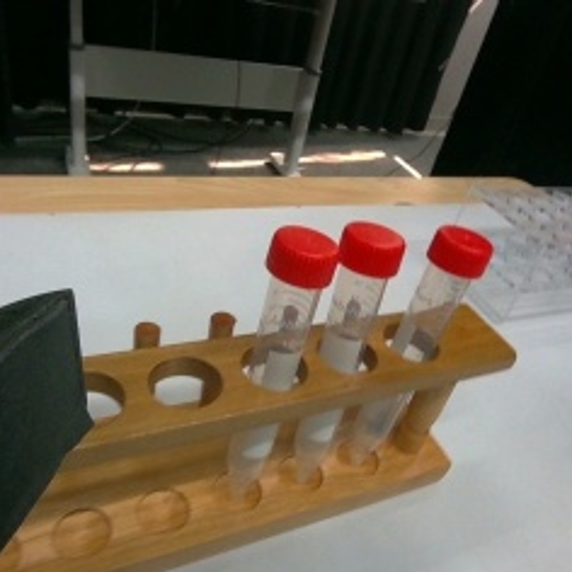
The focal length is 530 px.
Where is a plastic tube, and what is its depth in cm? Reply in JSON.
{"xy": [372, 243], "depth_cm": 16.2}
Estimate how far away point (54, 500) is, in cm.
19.6
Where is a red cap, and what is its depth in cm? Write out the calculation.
Location: (304, 248)
Edges: (270, 246), (336, 268)
Span in pixels = sqrt((336 - 270)**2 + (268 - 246)**2) = 70 px
True span ~ 2.0 cm
Depth = focal length * true span / span in pixels = 530 * 2.0 / 70 = 15.1 cm
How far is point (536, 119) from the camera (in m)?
1.423
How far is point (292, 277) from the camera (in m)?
0.152
